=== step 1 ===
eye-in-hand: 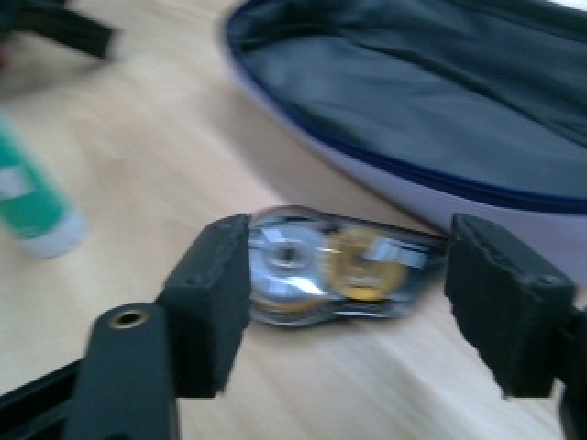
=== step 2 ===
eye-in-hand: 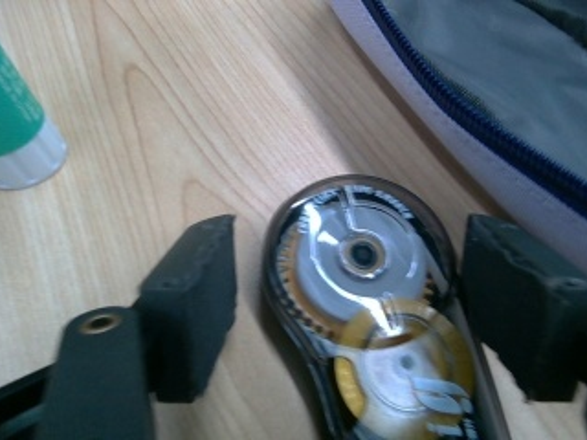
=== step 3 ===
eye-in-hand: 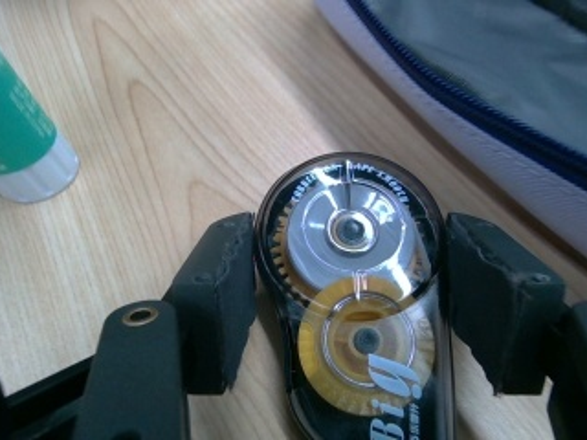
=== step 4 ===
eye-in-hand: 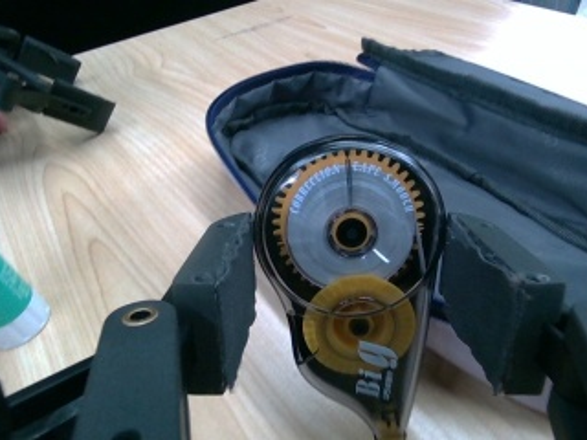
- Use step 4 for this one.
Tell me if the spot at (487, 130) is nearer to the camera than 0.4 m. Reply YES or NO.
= YES
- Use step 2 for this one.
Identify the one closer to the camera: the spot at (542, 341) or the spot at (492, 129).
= spot at (542, 341)
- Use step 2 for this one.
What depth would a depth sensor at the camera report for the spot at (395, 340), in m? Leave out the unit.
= 0.085
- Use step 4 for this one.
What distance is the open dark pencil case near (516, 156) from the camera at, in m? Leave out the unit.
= 0.188
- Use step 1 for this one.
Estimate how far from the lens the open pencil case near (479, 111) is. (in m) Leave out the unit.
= 0.201
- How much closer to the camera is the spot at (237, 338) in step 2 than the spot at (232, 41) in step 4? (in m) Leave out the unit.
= 0.287
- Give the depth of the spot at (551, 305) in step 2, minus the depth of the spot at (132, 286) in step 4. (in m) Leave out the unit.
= -0.128
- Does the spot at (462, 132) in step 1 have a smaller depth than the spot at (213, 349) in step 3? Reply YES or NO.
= NO
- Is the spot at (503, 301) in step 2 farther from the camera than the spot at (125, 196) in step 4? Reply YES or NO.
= NO
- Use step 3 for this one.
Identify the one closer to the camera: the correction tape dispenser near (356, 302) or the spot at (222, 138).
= correction tape dispenser near (356, 302)
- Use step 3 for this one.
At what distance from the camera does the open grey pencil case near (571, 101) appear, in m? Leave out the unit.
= 0.135
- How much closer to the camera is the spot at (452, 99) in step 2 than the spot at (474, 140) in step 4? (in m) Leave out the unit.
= 0.114
